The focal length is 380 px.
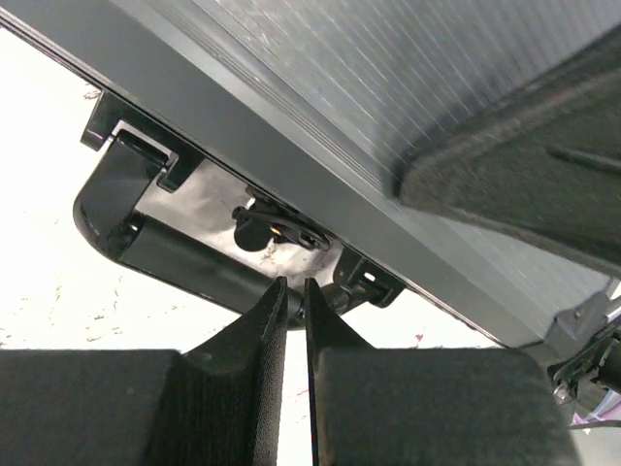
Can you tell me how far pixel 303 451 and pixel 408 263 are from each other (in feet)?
0.653

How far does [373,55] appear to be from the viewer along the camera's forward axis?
9.3cm

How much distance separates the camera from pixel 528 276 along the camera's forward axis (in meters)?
0.152

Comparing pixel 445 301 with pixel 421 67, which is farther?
pixel 445 301

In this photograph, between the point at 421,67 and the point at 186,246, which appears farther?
the point at 186,246

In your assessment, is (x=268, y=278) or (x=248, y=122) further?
(x=268, y=278)

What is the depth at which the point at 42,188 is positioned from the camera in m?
0.151

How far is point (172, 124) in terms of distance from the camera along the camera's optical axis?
8.7 centimetres

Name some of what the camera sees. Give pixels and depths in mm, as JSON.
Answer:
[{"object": "black handle", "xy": [183, 257], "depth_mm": 165}]

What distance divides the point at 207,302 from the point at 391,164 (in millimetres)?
131

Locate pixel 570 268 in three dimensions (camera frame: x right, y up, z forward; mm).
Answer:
(112, -13, 165)

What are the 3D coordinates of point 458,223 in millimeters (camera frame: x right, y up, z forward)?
(48, 5, 125)

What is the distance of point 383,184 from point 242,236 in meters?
0.084

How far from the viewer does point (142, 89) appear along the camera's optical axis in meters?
0.080

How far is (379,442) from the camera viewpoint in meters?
0.029

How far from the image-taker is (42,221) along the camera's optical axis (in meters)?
0.154

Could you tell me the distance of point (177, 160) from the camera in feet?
0.420

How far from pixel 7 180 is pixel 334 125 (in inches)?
5.27
